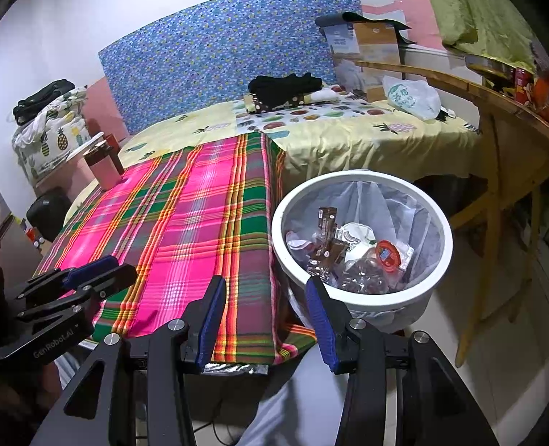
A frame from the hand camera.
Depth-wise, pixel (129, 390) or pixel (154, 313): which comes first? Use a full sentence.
Between pixel (129, 390) and pixel (154, 313), the one that comes first in depth is pixel (129, 390).
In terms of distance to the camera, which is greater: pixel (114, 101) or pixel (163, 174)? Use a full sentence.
Of pixel (114, 101) and pixel (163, 174), the one sitting further away is pixel (114, 101).
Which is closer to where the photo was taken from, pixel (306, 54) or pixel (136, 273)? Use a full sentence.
Measured from the camera, the closer of pixel (306, 54) and pixel (136, 273) is pixel (136, 273).
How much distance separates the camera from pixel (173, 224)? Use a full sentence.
Along the camera's viewing axis, pixel (173, 224) is 33.2 cm out.
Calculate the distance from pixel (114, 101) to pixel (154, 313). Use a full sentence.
Pixel (114, 101) and pixel (154, 313) sit about 180.4 cm from each other.
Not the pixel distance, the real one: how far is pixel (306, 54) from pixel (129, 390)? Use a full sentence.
Between pixel (306, 54) and pixel (129, 390), the distance is 169.0 cm.
